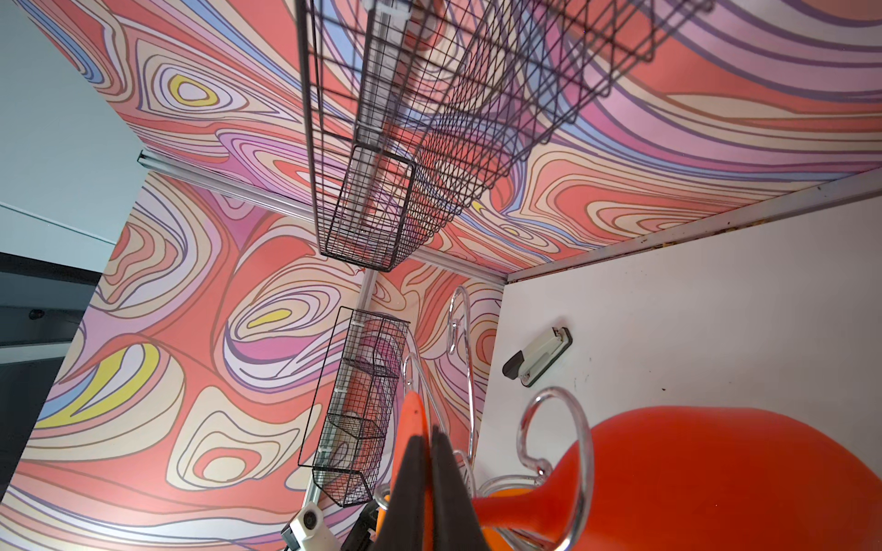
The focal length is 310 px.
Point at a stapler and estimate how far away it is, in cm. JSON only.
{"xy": [536, 355], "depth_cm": 60.2}
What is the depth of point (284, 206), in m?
0.775
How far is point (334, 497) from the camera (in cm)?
72.4
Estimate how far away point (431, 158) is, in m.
0.460
